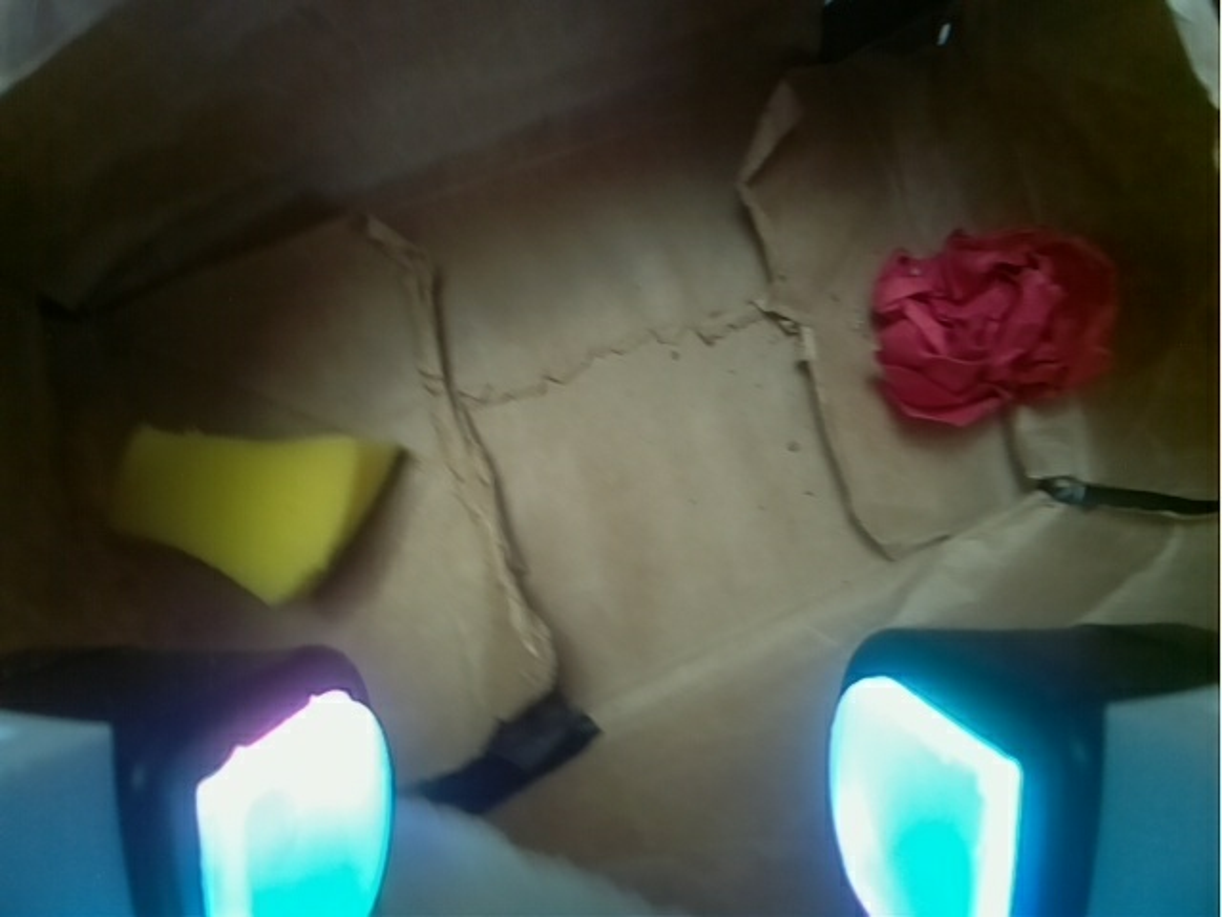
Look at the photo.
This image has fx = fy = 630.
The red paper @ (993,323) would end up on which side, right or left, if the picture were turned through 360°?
Right.

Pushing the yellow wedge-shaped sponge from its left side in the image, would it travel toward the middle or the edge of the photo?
The middle.

